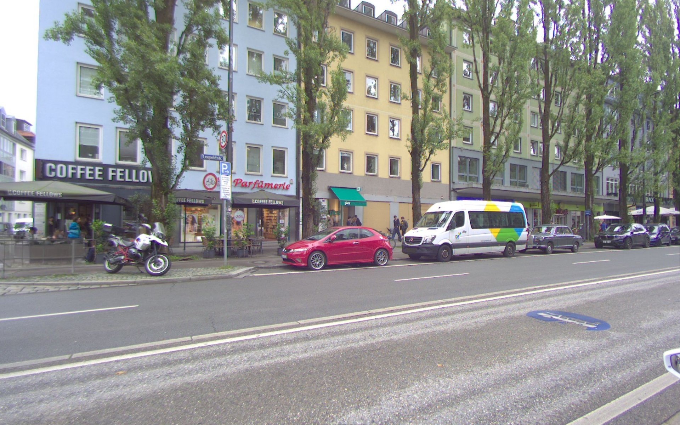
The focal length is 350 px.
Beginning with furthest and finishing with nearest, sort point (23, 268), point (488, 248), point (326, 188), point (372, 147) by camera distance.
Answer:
point (372, 147) → point (326, 188) → point (488, 248) → point (23, 268)

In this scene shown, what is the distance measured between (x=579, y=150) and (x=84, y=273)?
3144cm

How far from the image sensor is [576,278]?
324 inches

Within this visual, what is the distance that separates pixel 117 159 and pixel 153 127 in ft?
23.8

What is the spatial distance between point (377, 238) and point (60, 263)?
9546mm

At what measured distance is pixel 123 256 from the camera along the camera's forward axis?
9725 mm

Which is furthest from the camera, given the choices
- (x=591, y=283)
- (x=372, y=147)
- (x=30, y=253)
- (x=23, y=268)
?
(x=372, y=147)

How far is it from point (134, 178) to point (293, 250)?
12167 mm

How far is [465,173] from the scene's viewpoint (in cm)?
3166

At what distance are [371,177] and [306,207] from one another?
34.1ft

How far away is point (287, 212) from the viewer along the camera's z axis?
75.6 ft

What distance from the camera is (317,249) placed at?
38.3 feet

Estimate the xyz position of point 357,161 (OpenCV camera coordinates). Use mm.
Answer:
(1093, -3837, 25902)

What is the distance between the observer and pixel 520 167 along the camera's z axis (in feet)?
119

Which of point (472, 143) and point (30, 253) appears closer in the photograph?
point (30, 253)

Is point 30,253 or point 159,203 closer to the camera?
point 30,253

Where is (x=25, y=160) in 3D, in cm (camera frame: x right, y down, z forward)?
(-4348, -722, 4783)

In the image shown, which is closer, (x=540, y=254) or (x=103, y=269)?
(x=103, y=269)

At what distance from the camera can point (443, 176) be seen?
30419mm

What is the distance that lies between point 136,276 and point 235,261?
3888 mm

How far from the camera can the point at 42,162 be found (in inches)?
658

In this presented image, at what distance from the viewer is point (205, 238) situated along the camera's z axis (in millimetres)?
14291

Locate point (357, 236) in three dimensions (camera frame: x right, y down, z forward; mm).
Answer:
(545, 720, 12530)
